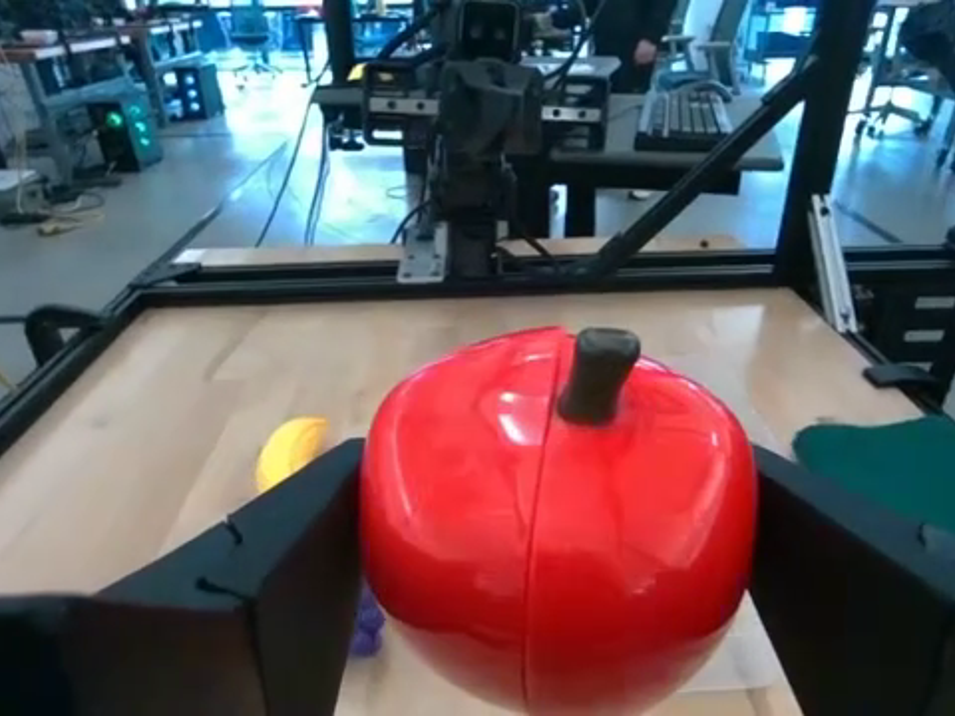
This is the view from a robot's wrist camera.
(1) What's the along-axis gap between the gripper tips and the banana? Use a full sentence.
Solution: The gripper's remaining advance to be level with the banana is 11.8 inches.
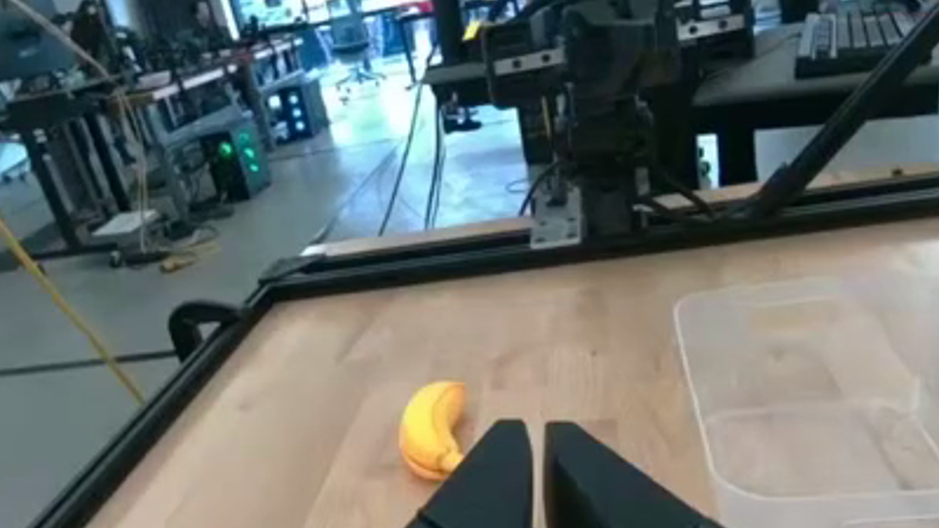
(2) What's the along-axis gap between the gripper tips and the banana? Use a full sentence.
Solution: The gripper's remaining advance to be level with the banana is 12.6 inches.
